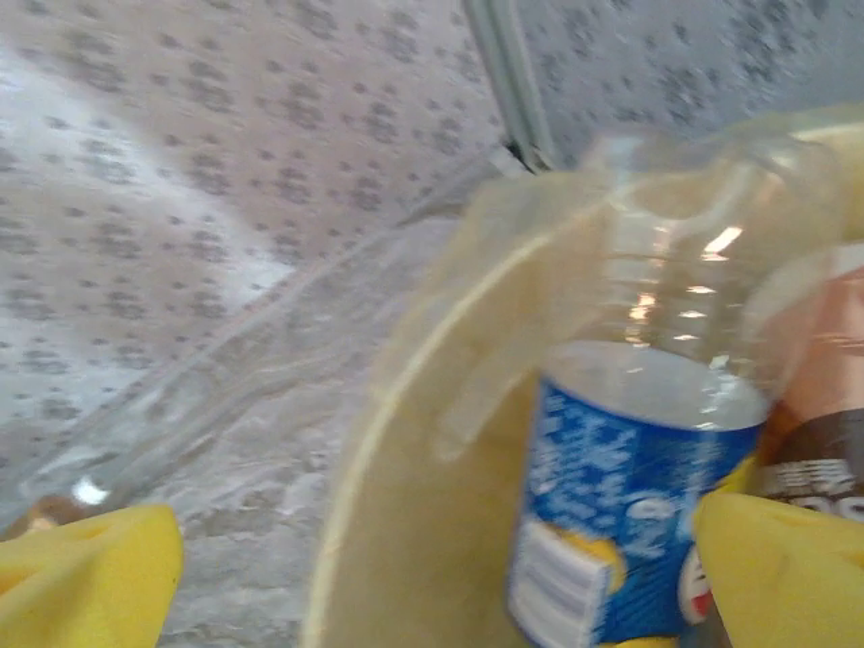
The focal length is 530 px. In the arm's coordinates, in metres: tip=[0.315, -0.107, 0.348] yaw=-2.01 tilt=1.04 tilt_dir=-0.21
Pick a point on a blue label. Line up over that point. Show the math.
Blue label: pixel (621, 527)
Going straight down, the gripper lands at: (526, 567)
Offset right in the picture ≈ 0.027 m
Offset up in the picture ≈ 0.005 m
Picture right, in the arm's axes = (cos(yaw), sin(yaw)) = (cos(-2.01), sin(-2.01)) = (-0.425, -0.905)
Picture up, in the arm's axes = (-sin(yaw), cos(yaw)) = (0.905, -0.425)
Move = offset right × picture right + offset up × picture up = 0.027 × (-0.425, -0.905) + 0.005 × (0.905, -0.425) = (-0.007, -0.027) m
New position = tip + move = (0.315, -0.107) + (-0.007, -0.027) = (0.308, -0.134) m
Length of the move = √((-0.007)² + (-0.027)²) = 0.028 m
Lined up before moving (within 0.02 m)? 0.028 ≥ 0.02, so no
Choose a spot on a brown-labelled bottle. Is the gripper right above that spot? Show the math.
Brown-labelled bottle: pixel (826, 405)
Going straight down, the gripper lands at: (526, 567)
Offset right in the picture ≈ 0.079 m
Offset up in the picture ≈ 0.028 m
Picture right, in the arm's axes = (cos(yaw), sin(yaw)) = (cos(-2.01), sin(-2.01)) = (-0.425, -0.905)
Picture up, in the arm's axes = (-sin(yaw), cos(yaw)) = (0.905, -0.425)
Move = offset right × picture right + offset up × picture up = 0.079 × (-0.425, -0.905) + 0.028 × (0.905, -0.425) = (-0.008, -0.083) m
New position = tip + move = (0.315, -0.107) + (-0.008, -0.083) = (0.307, -0.190) m
Length of the move = √((-0.008)² + (-0.083)²) = 0.083 m
Lined up (within 0.02 m)? 0.083 ≥ 0.02, so no
